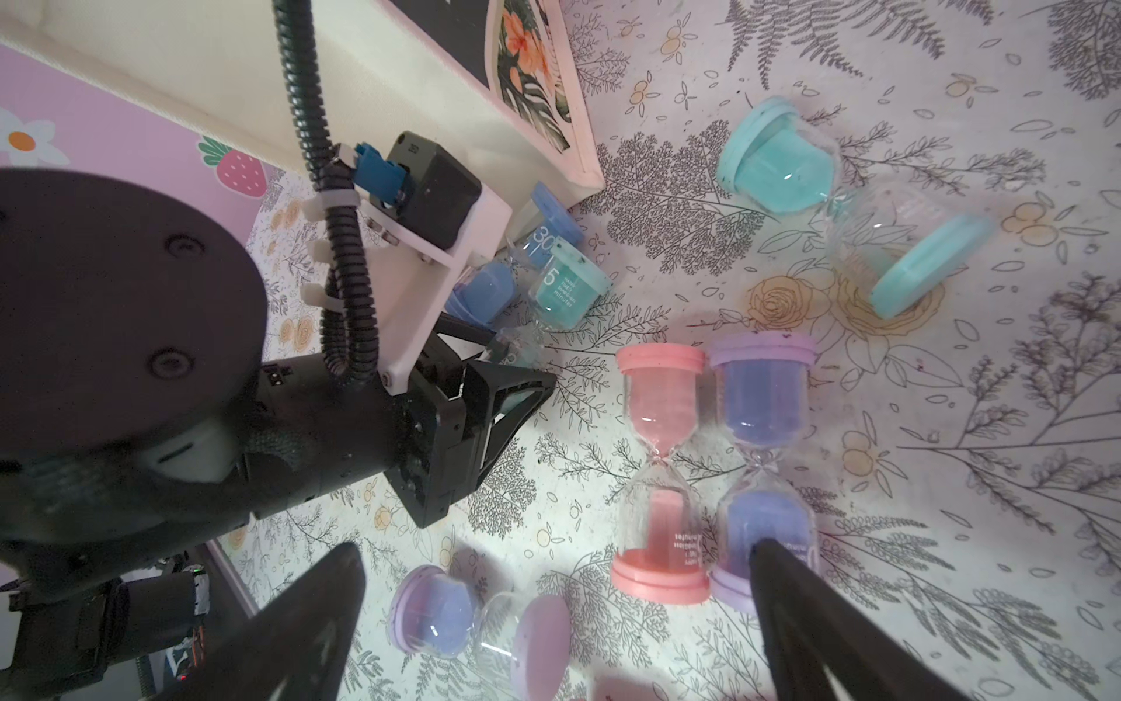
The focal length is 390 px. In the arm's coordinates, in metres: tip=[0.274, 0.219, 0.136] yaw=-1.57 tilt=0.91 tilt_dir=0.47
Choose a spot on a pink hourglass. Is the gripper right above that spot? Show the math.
Pink hourglass: pixel (661, 462)
Where the gripper would land: (664, 530)
Error right in the image ≈ -0.001 m
Error up in the image ≈ 0.027 m
Image right, in the arm's axes = (cos(yaw), sin(yaw)) = (cos(-1.57), sin(-1.57)) = (0.001, -1.000)
Image up, in the arm's axes = (-sin(yaw), cos(yaw)) = (1.000, 0.001)
Move = error right · image right + error up · image up = -0.001 · (0.001, -1.000) + 0.027 · (1.000, 0.001) = (0.027, 0.001) m
New position = tip + move = (0.274, 0.219) + (0.027, 0.001) = (0.301, 0.220) m
Distance to move = √(0.027² + 0.001²) = 0.027 m
Lined up (within 0.02 m)? 0.027 ≥ 0.02, so no
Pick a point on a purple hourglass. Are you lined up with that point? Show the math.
Purple hourglass: pixel (760, 454)
Where the gripper would land: (664, 530)
Error right in the image ≈ 0.042 m
Error up in the image ≈ 0.030 m
Image right, in the arm's axes = (cos(yaw), sin(yaw)) = (cos(-1.57), sin(-1.57)) = (0.001, -1.000)
Image up, in the arm's axes = (-sin(yaw), cos(yaw)) = (1.000, 0.001)
Move = error right · image right + error up · image up = 0.042 · (0.001, -1.000) + 0.030 · (1.000, 0.001) = (0.030, -0.042) m
New position = tip + move = (0.274, 0.219) + (0.030, -0.042) = (0.304, 0.177) m
Distance to move = √(0.030² + (-0.042)²) = 0.052 m
Lined up (within 0.02 m)? 0.052 ≥ 0.02, so no
